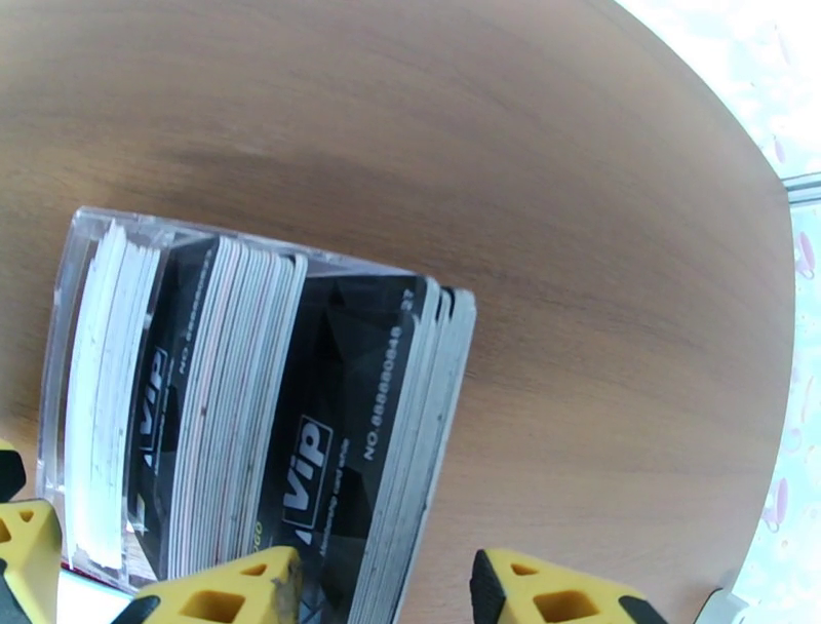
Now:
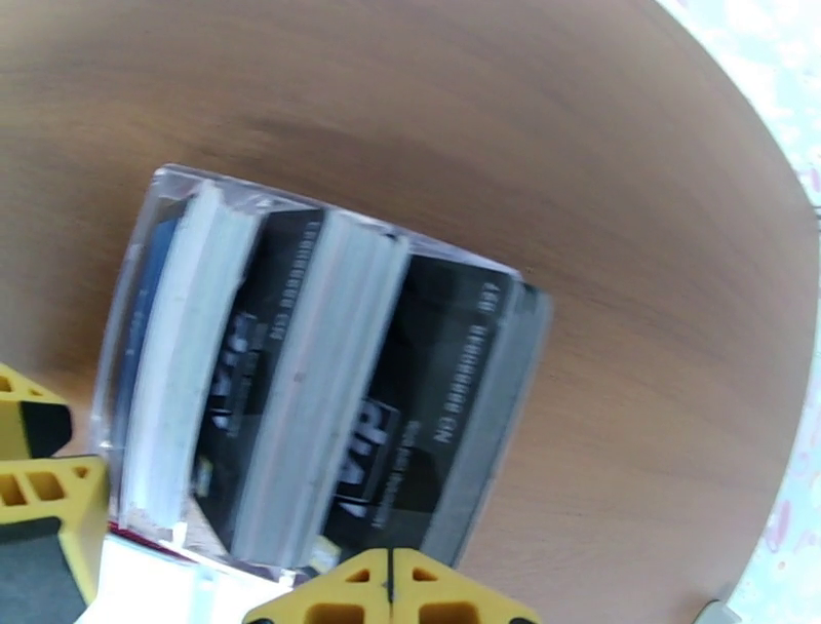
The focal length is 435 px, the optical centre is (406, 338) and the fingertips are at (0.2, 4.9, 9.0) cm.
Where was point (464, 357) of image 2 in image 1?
[385, 365]
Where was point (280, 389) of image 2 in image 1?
[189, 424]
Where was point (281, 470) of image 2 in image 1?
[201, 506]
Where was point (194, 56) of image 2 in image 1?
[118, 96]
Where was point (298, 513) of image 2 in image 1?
[224, 548]
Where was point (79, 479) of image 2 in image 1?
[25, 522]
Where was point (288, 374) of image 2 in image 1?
[195, 408]
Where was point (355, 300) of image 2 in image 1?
[256, 327]
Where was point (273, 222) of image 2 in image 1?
[179, 254]
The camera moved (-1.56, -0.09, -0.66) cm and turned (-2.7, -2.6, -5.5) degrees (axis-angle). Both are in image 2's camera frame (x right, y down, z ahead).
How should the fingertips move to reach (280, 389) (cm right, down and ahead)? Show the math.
Same point in image 1: (189, 424)
Lens distortion: too large to triangulate
Depth by eye ≈ 8.8 cm
Right of the camera = (x − centre x) × depth ÷ focal length = (280 − 406) × 8.8 ÷ 435 = -2.5 cm
Down from the camera = (y − centre y) × depth ÷ focal length = (389 − 338) × 8.8 ÷ 435 = 1.0 cm
Offset = (right, down, depth) − fingertips = (-2.5, 1.0, 8.8) − (0.2, 4.9, 9.0) = (-2.7, -3.9, -0.2) cm
Is that point where the fingertips would close? no
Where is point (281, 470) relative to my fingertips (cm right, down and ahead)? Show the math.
Same point in image 1: (201, 506)
Lens distortion: too large to triangulate
Depth by eye ≈ 9.2 cm
Right of the camera ≈ -2.8 cm
Down from the camera ≈ 3.0 cm
Offset = (right, down, depth) − fingertips = (-2.8, 3.0, 9.2) − (0.2, 4.9, 9.0) = (-3.0, -1.9, 0.2) cm
Is that point where the fingertips would close? maybe
